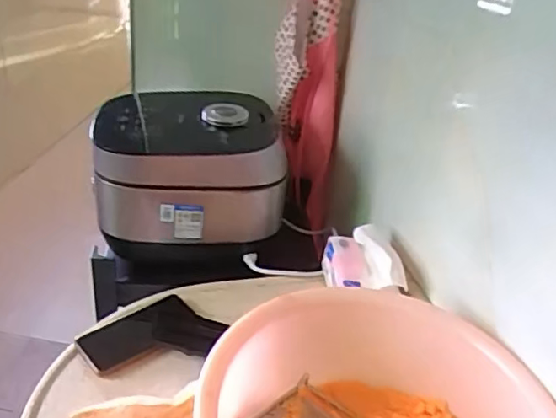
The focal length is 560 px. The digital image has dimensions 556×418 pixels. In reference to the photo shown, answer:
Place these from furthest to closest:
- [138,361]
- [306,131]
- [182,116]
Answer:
1. [306,131]
2. [182,116]
3. [138,361]

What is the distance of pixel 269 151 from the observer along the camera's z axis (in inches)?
33.83

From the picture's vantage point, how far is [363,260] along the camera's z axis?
2.831 feet

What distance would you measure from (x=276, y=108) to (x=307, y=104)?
0.196 ft

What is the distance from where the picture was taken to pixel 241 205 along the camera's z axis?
91.6 cm

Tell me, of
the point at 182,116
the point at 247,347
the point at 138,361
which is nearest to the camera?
the point at 247,347

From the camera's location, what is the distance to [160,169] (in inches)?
32.65

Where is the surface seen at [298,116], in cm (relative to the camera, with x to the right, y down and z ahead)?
(4.0, -17.9, 108.8)

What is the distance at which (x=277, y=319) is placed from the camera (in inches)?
25.82

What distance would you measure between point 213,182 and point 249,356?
29.7 centimetres

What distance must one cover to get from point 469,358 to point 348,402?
15.7 cm

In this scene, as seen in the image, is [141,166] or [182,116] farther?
[182,116]

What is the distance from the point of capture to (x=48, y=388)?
664mm

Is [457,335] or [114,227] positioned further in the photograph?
[114,227]

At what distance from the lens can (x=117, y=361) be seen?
0.72 m

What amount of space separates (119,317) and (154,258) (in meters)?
0.16

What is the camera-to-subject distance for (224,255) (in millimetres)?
938

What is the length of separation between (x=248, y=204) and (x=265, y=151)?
0.10 metres

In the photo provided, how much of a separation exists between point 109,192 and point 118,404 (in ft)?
1.18

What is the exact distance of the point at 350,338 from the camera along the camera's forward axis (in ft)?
2.30

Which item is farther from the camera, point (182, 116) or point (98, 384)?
point (182, 116)

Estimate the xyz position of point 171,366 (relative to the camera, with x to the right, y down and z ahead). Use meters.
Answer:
(-0.137, 0.202, 0.721)

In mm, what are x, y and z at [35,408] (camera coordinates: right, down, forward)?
(-281, 231, 649)
